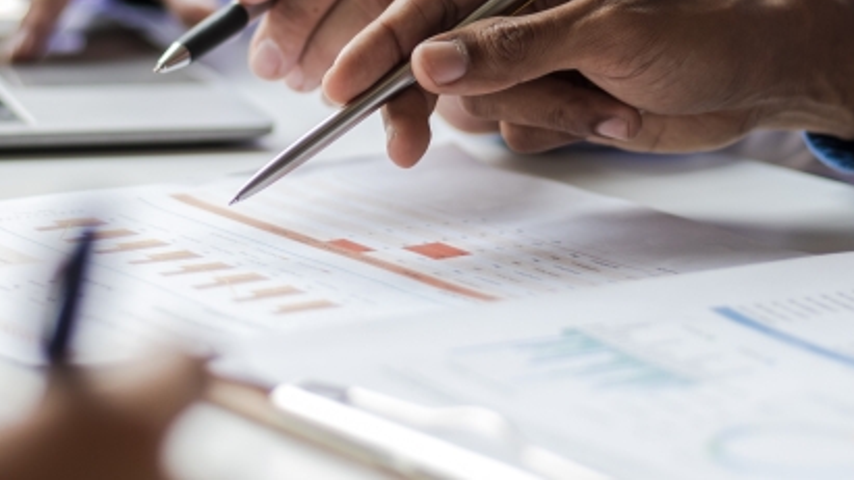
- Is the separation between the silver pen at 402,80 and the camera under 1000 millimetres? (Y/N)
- Y.
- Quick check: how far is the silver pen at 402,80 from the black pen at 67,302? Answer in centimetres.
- 13.4 centimetres.
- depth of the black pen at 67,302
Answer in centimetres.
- 57.9 centimetres.
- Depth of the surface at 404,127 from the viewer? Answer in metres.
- 0.677 metres.
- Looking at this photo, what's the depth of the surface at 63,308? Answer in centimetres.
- 57.4 centimetres.
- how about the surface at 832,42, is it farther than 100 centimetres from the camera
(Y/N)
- N.
